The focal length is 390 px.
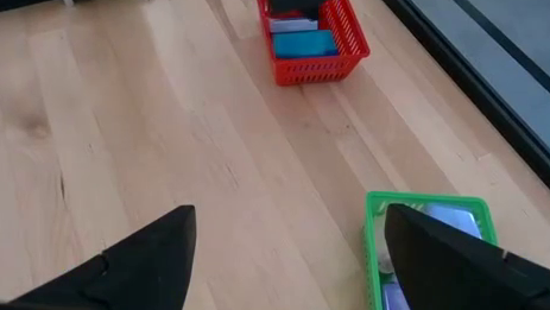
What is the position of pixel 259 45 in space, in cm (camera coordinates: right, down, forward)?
(-2.0, -14.3, 50.6)

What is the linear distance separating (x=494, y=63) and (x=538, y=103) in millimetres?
254

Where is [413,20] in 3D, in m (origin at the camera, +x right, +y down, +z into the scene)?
(0.191, -0.185, 0.538)

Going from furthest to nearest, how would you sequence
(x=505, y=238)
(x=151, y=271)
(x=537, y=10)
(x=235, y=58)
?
(x=537, y=10) → (x=235, y=58) → (x=505, y=238) → (x=151, y=271)

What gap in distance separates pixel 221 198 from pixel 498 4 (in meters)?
2.137

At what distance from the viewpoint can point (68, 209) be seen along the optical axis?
0.374m

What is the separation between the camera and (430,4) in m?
1.934

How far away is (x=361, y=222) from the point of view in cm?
39.9

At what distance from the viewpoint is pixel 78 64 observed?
18.28 inches

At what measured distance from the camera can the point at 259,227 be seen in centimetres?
38.5

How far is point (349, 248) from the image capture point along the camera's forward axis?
383mm

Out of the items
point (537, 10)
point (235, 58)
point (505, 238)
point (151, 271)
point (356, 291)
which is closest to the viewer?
point (151, 271)

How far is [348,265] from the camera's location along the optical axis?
37.5cm

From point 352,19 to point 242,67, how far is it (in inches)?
5.67

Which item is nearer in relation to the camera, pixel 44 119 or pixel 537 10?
pixel 44 119

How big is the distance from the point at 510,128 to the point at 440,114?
7.9 centimetres

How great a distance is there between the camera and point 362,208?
40.7 centimetres

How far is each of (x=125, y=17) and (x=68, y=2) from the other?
0.264 ft

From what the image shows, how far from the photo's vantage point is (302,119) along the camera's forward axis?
0.455 metres

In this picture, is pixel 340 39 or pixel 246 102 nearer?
pixel 246 102

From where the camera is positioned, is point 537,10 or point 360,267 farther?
point 537,10

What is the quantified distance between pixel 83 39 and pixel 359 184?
387 millimetres

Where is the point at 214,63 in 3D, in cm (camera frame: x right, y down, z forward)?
(-7.6, -11.5, 48.4)
